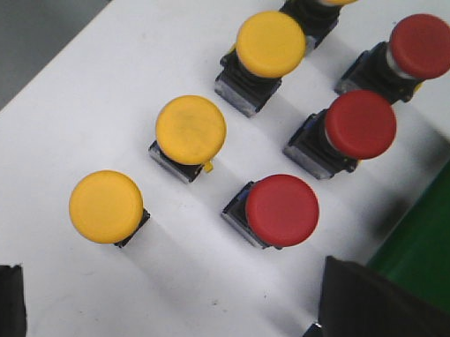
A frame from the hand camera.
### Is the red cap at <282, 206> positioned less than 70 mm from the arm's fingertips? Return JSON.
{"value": false}

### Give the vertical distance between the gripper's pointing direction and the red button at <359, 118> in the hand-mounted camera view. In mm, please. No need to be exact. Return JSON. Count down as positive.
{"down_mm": -27}

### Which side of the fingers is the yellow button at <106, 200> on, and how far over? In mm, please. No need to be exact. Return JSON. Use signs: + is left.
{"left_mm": 32}

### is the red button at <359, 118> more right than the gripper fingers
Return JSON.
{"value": true}

